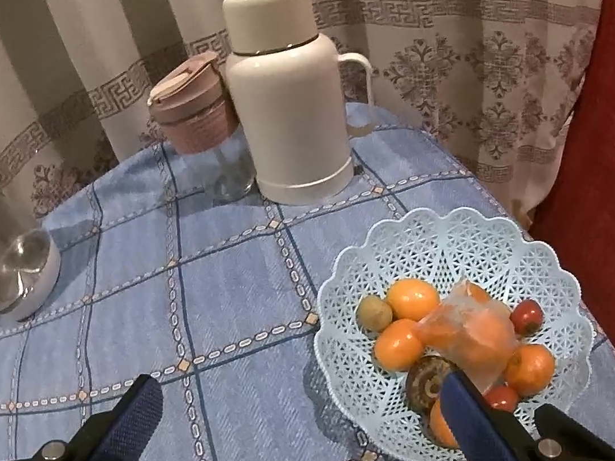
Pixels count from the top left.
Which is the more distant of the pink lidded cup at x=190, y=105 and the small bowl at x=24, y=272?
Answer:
The small bowl.
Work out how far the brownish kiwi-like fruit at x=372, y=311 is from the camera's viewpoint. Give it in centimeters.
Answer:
26.3 cm.
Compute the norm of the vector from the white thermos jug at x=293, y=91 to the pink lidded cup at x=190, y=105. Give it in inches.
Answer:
4.1 in.
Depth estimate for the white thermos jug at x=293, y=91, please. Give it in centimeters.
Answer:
29.8 cm.
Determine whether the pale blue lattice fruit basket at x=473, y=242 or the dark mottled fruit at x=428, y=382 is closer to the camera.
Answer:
The dark mottled fruit.
